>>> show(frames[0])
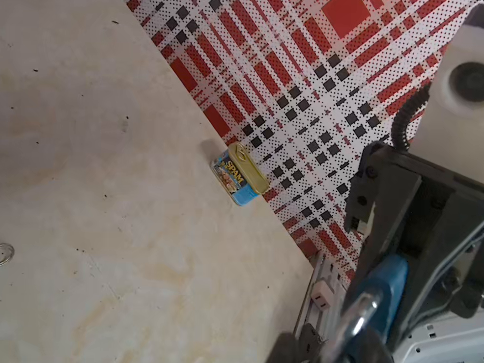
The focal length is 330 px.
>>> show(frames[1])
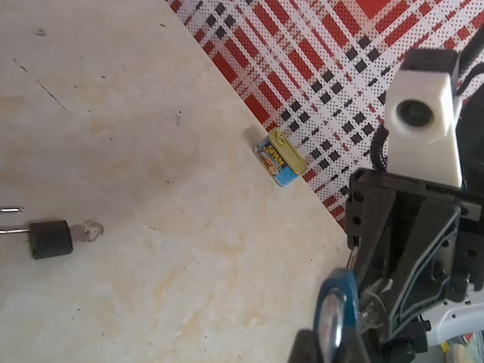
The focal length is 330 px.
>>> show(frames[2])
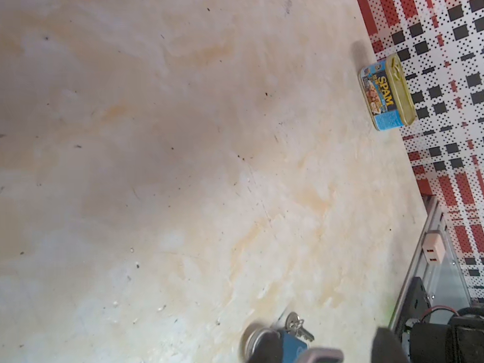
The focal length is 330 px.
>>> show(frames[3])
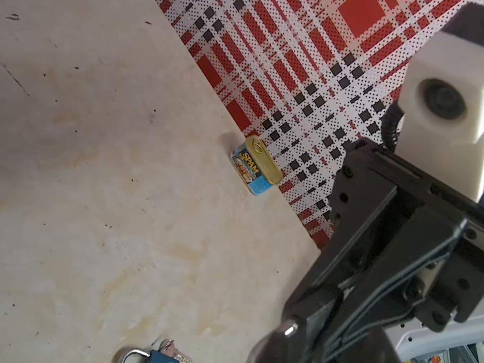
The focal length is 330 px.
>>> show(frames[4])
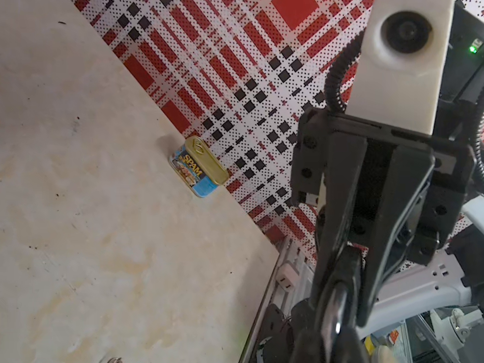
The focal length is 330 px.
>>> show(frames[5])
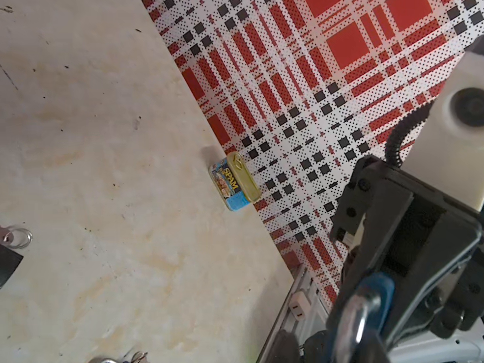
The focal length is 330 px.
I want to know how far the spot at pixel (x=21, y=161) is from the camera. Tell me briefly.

Approximately 16.4 inches.

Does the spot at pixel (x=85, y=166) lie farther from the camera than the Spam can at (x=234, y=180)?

nope

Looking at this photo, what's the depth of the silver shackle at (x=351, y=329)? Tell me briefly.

3.3 inches, roughly.

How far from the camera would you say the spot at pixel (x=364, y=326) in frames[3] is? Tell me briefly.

Approximately 5.8 inches.

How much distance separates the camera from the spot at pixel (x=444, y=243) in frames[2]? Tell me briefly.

Depth: 23.7 inches.

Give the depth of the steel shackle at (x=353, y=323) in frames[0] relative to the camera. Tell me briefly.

Its depth is about 3.8 inches.

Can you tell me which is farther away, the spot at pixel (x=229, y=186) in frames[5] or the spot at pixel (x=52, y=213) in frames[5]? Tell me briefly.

I think the spot at pixel (x=229, y=186) in frames[5].

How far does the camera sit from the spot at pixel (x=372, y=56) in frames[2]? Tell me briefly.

Somewhere near 19.9 inches.

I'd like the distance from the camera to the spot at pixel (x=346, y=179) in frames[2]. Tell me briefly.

That's 15.7 inches.

